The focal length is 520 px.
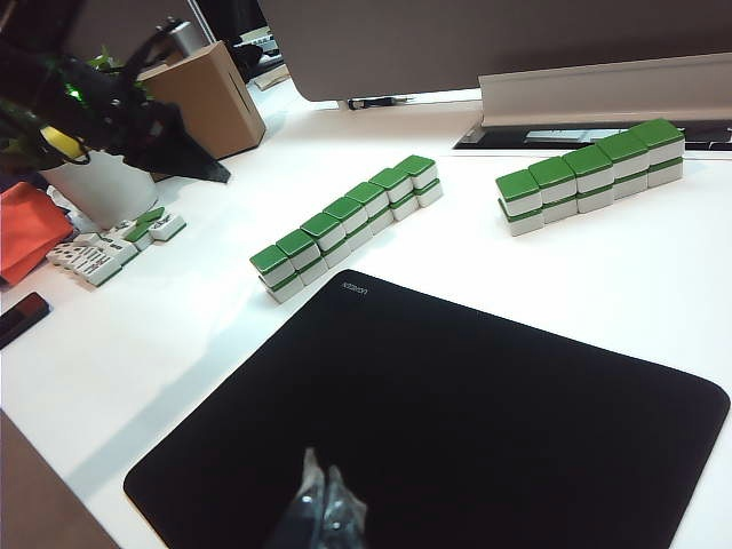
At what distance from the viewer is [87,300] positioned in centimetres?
72.6

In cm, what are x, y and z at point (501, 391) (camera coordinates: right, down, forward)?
(9.2, 8.5, 37.2)

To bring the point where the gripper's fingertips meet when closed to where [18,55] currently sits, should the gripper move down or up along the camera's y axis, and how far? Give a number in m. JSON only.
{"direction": "up", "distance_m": 0.197}

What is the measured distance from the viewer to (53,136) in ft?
2.540

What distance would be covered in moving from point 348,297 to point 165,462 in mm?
215

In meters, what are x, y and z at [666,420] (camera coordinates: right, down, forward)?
(0.178, 0.089, 0.316)

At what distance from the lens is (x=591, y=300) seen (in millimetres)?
413

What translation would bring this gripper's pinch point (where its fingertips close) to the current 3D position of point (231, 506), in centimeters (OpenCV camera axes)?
(-9.2, 13.0, 28.0)

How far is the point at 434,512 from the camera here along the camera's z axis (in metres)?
0.322

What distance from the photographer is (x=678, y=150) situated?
1.543 feet

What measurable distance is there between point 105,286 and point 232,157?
35.6 cm

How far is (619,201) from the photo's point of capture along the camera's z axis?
49.3cm

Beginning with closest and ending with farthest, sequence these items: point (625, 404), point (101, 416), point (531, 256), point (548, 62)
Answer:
point (625, 404), point (531, 256), point (101, 416), point (548, 62)

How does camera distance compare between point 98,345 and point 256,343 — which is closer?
point 256,343

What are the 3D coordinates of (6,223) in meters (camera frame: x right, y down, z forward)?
(-0.595, -0.080, 0.846)

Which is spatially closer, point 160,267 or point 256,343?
point 256,343

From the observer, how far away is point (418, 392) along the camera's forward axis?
0.397 meters

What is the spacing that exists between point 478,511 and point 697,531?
0.114m

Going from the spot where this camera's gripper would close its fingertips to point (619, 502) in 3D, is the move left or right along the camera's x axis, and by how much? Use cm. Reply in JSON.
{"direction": "right", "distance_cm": 14.6}

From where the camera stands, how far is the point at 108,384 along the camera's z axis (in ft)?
1.808

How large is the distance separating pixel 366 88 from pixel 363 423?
0.652 m

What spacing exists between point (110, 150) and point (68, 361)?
30.6 centimetres

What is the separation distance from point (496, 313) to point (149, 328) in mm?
405

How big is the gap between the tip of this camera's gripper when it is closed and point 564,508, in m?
0.254

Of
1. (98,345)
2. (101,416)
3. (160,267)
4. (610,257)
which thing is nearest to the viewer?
(610,257)

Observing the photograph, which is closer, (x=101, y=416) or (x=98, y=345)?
(x=101, y=416)

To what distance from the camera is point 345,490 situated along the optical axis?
0.353 metres
